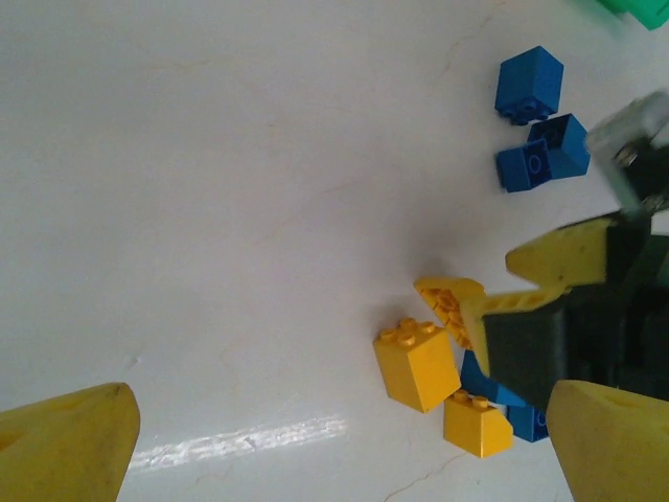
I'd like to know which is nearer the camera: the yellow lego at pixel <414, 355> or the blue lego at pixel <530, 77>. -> yellow lego
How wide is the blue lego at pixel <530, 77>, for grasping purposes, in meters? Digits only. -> 0.043
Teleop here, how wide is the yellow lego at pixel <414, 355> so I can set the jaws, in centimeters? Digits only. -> 4.2
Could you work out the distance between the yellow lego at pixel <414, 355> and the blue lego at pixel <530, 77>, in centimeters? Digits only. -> 21.0
